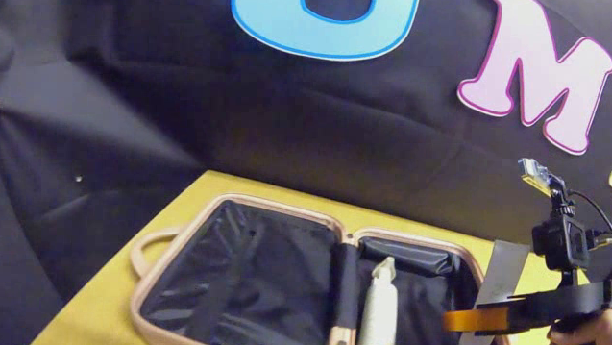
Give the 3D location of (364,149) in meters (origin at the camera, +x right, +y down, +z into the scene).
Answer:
(0.111, -0.052, 0.577)

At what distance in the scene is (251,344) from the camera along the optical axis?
0.872 ft

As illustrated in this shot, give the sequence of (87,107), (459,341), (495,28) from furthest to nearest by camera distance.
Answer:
1. (87,107)
2. (495,28)
3. (459,341)

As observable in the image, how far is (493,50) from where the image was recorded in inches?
16.25

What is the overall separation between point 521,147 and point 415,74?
0.279 metres

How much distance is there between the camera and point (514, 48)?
1.323ft

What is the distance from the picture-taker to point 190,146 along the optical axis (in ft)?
2.125

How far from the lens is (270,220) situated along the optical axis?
1.652 ft

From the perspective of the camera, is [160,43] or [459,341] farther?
[160,43]

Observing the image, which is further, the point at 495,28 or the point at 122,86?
the point at 122,86

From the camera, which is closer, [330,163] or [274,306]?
[274,306]

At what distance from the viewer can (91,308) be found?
0.954 feet

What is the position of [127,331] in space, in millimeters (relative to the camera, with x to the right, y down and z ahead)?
(-218, 211, 279)

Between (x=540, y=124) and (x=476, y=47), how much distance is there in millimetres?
221

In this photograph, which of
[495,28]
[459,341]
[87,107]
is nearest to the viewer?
[459,341]

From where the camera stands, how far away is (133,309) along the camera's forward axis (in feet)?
0.853

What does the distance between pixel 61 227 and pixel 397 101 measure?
0.740m

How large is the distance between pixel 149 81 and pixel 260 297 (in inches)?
19.27

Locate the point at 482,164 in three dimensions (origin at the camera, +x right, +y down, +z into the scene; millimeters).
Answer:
(353, -30, 546)

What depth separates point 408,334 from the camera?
35.0 cm

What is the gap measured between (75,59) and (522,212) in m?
1.042

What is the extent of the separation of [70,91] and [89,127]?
0.101 m

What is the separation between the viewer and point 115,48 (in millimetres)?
471
